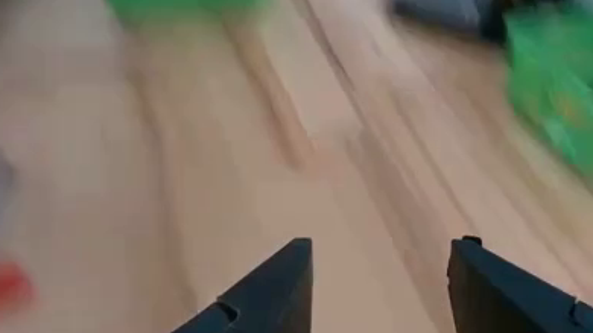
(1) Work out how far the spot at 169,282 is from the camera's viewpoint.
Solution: Close to 25.8 centimeters.
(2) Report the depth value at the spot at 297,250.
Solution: Looks like 9.8 centimeters.
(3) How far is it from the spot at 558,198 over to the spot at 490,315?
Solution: Close to 26.0 centimeters.
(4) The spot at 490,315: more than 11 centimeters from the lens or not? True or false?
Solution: False.
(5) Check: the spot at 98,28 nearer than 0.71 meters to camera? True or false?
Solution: True.
